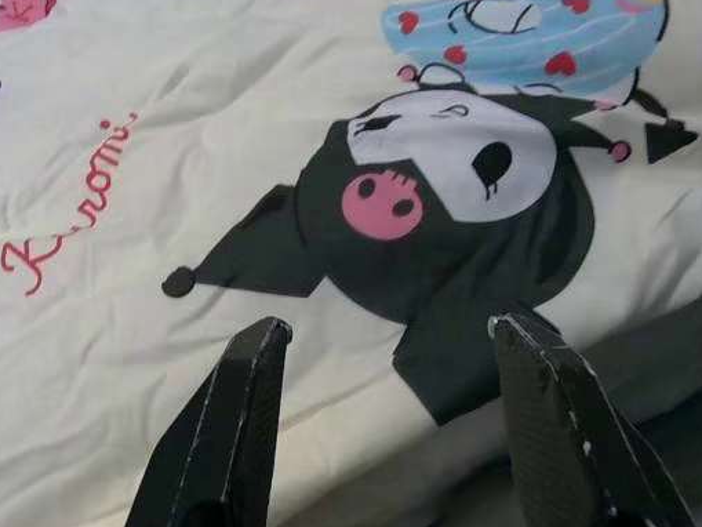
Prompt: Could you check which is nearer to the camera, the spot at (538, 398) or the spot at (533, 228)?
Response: Should be the spot at (538, 398).

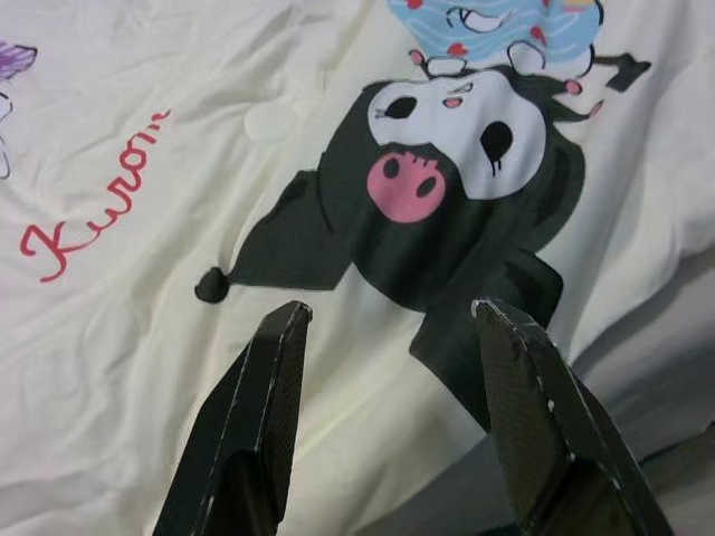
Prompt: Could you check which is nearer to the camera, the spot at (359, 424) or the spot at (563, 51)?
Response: Should be the spot at (359, 424).

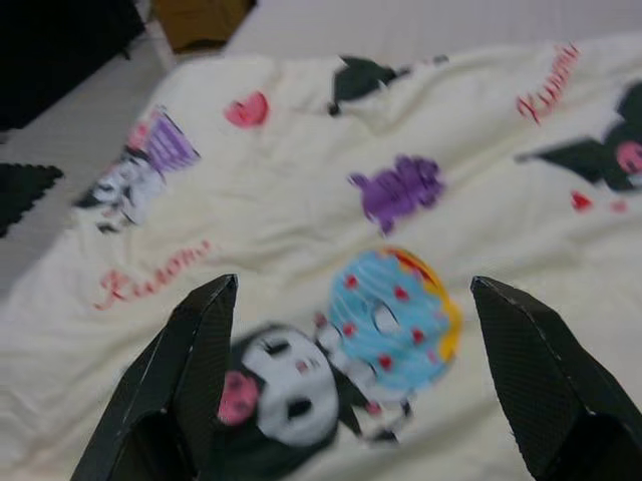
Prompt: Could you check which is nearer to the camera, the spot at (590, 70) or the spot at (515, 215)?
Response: Should be the spot at (515, 215).

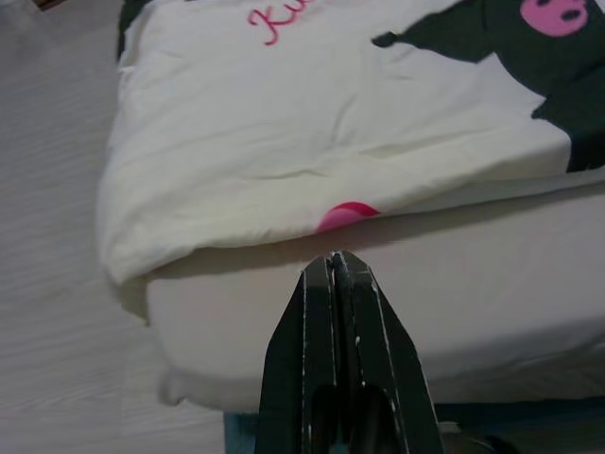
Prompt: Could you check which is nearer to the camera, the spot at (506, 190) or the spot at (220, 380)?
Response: Should be the spot at (506, 190).

